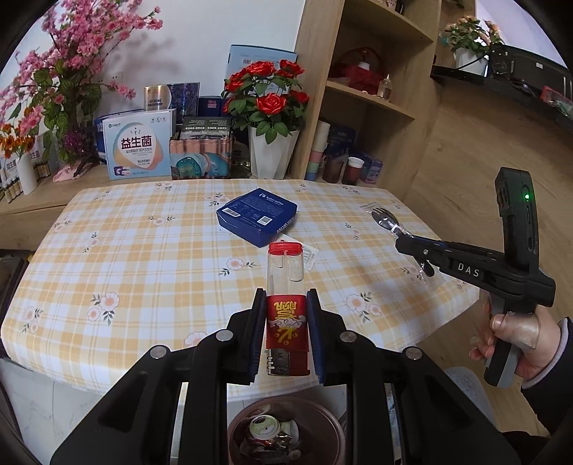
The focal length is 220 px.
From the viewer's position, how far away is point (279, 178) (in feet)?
2.529

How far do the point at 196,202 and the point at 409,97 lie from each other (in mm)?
890

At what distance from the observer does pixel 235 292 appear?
13.55 inches

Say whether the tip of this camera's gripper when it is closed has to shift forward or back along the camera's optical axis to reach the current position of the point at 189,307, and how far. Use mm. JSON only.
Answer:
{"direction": "forward", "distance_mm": 171}

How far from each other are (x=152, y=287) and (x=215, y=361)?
1.054 ft

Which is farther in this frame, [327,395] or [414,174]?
[414,174]

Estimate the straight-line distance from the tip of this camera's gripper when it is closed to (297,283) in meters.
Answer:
0.012

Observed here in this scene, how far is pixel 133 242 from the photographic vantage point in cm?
37.8

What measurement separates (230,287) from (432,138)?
0.952 meters

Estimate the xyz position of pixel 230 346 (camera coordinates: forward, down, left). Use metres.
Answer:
(0.072, 0.040, 0.020)

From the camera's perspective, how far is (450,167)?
2.165 ft

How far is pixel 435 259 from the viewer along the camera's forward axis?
171 mm

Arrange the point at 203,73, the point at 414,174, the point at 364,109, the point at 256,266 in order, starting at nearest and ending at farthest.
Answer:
the point at 256,266 → the point at 203,73 → the point at 414,174 → the point at 364,109

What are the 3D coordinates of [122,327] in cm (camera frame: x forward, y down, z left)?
(24.1, 13.4, 24.2)

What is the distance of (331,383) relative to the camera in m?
0.063

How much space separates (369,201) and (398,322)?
1.596 ft

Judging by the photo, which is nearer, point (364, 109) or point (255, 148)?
point (255, 148)

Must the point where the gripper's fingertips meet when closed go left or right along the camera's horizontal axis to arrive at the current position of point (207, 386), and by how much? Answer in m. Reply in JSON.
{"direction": "left", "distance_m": 0.022}

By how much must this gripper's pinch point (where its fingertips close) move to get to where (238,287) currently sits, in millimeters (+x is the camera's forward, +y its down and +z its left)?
(223, 47, 77)

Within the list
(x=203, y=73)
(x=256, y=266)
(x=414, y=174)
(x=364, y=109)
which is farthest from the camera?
(x=364, y=109)

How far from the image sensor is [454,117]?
58.2cm

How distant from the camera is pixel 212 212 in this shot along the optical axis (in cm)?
50.8

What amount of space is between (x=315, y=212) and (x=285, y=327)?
1.638ft

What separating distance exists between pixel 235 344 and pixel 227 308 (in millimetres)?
262

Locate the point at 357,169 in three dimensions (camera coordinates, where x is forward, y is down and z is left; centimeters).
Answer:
(81.2, -27.3, -28.9)

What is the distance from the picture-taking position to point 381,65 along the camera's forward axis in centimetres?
72.8

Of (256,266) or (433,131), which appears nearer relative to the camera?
(256,266)
